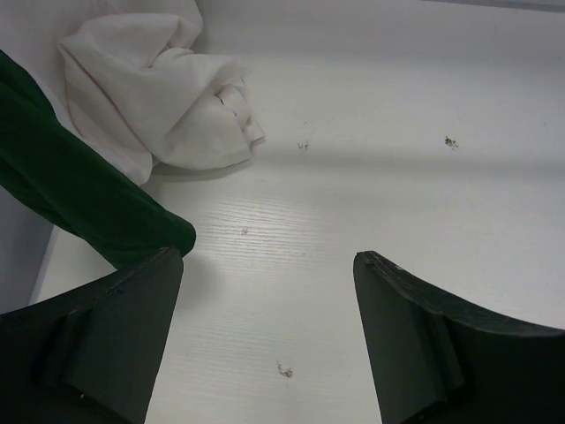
- Check: pixel [398, 303] nearer than 2 in to camera? Answer yes or no.
- no
- Can you tell how much farther the camera is from pixel [322, 239] than from pixel [159, 349]?
- about 11.2 in
- depth of pixel [291, 358]
- about 14.5 in
- Can you tell how far pixel [463, 283] is from the camera?
- about 15.6 in
